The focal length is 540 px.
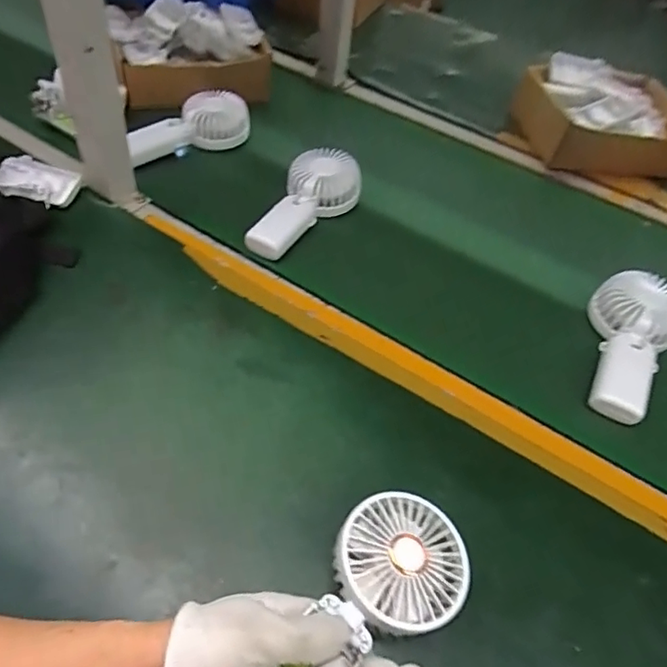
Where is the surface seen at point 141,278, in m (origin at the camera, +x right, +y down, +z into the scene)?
(-0.193, -0.055, 0.530)

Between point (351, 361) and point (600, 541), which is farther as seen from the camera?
point (351, 361)

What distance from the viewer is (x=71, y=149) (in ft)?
2.24

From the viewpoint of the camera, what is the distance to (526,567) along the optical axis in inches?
16.15

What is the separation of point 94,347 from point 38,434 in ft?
0.30

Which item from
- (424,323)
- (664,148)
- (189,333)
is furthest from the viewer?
(664,148)

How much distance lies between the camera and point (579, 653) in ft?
1.24

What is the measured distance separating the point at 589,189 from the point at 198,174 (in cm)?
53.4

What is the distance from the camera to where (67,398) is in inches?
17.61

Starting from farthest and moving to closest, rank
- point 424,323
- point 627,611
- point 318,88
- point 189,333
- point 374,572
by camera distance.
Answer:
point 318,88 > point 424,323 > point 189,333 > point 627,611 > point 374,572

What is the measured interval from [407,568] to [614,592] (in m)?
0.17

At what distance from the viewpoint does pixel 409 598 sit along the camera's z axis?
1.126 ft

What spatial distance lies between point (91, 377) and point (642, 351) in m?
0.52

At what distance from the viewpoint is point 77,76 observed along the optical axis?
53.1 cm

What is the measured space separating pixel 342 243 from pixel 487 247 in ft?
0.88

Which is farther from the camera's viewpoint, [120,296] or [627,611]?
[120,296]

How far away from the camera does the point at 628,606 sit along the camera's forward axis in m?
0.40

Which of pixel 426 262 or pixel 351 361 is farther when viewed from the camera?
pixel 426 262

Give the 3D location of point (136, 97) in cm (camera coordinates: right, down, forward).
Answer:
(-27.4, -32.7, 73.9)

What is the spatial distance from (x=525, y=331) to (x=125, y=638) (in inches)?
18.15

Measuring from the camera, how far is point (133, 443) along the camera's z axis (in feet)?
1.42

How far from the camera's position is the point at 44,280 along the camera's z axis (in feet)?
1.66

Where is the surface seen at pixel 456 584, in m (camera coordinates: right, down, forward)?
(0.080, 0.166, 0.355)
